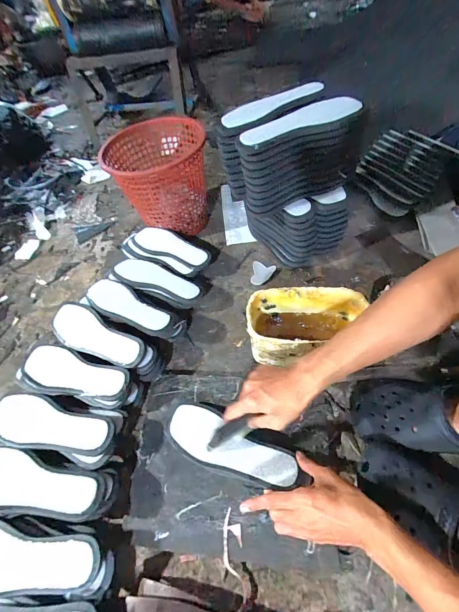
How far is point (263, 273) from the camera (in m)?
0.728
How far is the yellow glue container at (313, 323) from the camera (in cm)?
55.4
